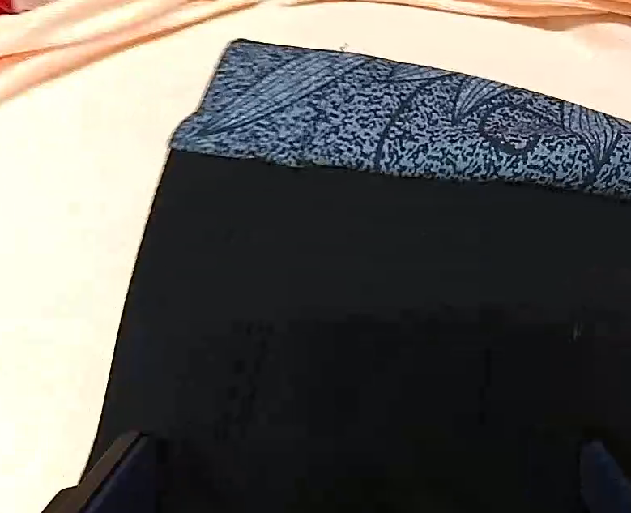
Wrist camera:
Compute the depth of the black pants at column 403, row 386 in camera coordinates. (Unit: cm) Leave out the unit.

11.4

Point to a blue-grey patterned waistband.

column 444, row 127

